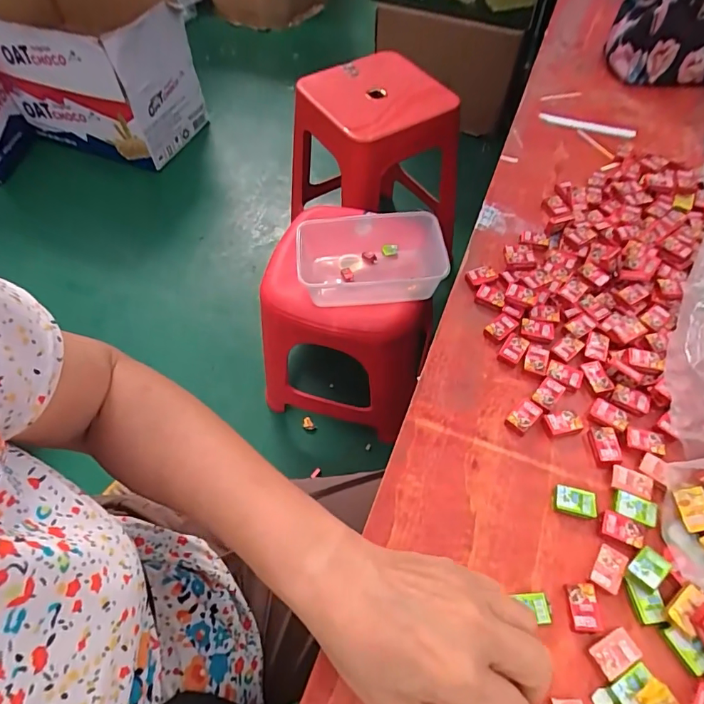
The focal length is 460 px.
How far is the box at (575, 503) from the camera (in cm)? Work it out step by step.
Endpoints: (553, 496), (597, 507)
Real size ≈ 3.0 cm
Size in pixels = √((597 − 553)² + (507 − 496)²) = 45 px
Depth = focal length × real size ÷ size in pixels = 460 × 3.0 ÷ 45 = 30.7 cm
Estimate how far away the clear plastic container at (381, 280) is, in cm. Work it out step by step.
Endpoints: (296, 264), (448, 254)
Real size ≈ 26.4 cm
Size in pixels = √((448 − 296)² + (264 − 254)²) = 152 px
Depth = focal length × real size ÷ size in pixels = 460 × 26.4 ÷ 152 = 79.9 cm
